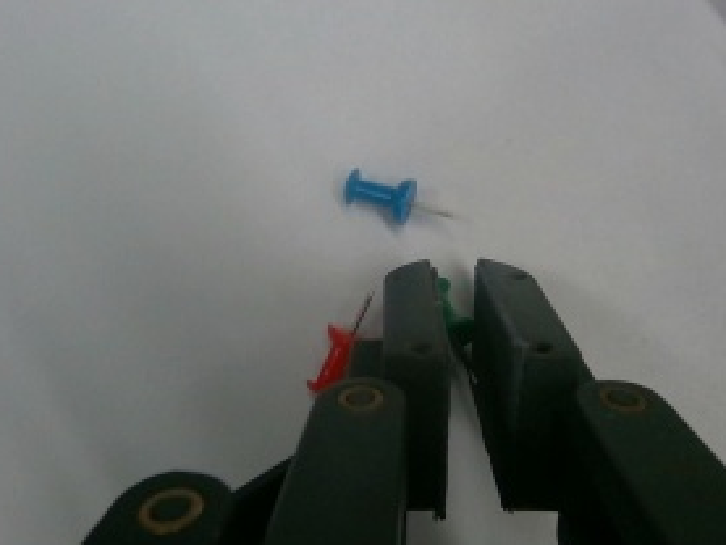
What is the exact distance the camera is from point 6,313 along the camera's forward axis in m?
0.120

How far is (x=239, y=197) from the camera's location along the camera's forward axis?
119 millimetres

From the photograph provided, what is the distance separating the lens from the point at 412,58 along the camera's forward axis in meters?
0.120

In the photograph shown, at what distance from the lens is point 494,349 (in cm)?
8.3

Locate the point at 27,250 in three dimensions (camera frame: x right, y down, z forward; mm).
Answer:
(-69, -5, 122)

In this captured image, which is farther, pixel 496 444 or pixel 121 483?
pixel 121 483

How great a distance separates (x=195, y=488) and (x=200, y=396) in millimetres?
54

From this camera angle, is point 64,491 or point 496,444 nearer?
point 496,444

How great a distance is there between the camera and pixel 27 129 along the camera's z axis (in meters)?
0.126

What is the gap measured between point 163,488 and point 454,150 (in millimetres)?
83

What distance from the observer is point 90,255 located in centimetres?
12.0

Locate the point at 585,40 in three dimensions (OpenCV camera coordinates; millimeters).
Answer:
(47, -48, 117)

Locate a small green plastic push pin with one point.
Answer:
[449, 315]

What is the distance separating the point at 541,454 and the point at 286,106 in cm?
8.5

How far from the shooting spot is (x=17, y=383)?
118 millimetres

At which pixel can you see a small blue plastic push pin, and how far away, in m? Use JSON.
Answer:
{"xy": [383, 197], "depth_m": 0.113}

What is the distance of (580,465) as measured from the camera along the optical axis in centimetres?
6.6

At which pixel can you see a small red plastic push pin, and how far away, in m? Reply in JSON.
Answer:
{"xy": [334, 355], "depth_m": 0.111}

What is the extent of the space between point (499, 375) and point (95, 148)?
96 mm
